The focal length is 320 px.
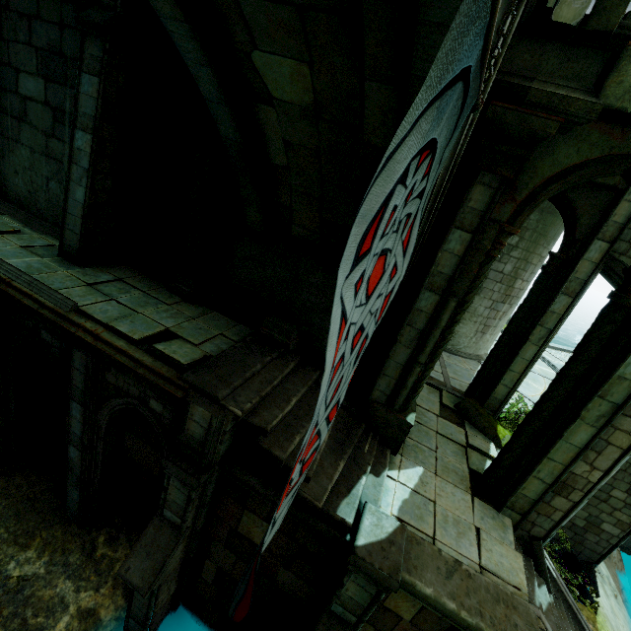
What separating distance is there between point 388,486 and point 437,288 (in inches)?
158

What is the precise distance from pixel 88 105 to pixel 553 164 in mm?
9226

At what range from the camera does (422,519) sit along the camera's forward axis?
5840 millimetres

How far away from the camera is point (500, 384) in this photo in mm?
9727

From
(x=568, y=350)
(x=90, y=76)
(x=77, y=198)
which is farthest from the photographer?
(x=568, y=350)

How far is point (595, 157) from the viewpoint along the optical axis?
4.73 meters

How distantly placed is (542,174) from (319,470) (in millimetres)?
6101

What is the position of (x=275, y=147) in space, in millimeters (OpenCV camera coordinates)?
(-685, -2883, 5410)

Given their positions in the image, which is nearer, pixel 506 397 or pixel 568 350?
pixel 506 397

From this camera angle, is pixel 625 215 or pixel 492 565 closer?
pixel 492 565

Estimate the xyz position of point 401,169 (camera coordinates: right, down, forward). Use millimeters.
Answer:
(393, -668, 1438)

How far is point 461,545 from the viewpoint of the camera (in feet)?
18.3

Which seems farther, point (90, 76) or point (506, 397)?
point (506, 397)

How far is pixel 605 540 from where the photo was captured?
9.84 meters

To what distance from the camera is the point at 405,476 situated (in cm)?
661

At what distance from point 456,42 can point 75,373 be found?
750 centimetres

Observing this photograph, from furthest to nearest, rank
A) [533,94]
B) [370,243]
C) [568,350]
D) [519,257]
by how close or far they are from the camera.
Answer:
[568,350], [519,257], [533,94], [370,243]

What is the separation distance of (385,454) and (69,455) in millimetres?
6981

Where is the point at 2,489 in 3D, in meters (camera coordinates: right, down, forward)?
(-7.79, 4.33, 7.85)

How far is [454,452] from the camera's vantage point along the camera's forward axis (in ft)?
26.0

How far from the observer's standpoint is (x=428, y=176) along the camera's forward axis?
2213 mm

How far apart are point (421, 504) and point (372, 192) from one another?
6.62 m

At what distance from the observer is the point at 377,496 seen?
5.80m
